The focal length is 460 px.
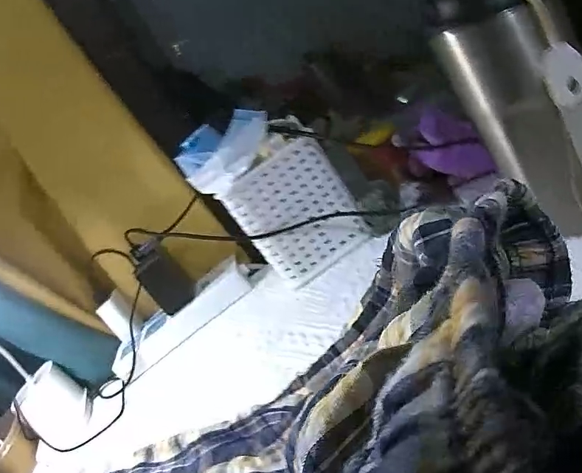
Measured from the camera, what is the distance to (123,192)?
485 mm

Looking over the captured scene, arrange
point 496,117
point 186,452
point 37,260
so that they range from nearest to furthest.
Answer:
point 496,117, point 186,452, point 37,260

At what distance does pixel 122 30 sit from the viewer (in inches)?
17.60

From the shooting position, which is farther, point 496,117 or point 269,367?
point 269,367

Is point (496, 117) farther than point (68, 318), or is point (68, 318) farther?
point (68, 318)

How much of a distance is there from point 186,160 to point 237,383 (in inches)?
8.00

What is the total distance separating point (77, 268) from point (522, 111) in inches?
20.03

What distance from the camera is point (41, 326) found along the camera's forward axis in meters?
0.487

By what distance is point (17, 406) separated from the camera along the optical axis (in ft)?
1.616

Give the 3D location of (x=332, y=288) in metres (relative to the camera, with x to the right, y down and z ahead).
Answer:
(0.036, 0.045, 0.389)

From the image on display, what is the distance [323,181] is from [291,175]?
3.0 cm

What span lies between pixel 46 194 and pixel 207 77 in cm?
23.1

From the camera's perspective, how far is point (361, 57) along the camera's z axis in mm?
491

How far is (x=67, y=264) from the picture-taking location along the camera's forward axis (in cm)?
52.0

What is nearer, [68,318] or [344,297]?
[344,297]

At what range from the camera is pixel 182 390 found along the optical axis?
0.405 metres

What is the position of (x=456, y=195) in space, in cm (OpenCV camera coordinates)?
(14.1, -4.0, 38.0)

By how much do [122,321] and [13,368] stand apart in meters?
0.186

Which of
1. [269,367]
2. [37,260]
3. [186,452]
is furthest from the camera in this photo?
[37,260]

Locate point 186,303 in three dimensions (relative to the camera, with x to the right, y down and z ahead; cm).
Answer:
(-12.0, 7.2, 50.8)

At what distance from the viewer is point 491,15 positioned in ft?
0.661

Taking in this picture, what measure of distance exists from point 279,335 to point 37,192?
0.352m

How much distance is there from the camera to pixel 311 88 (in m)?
0.504
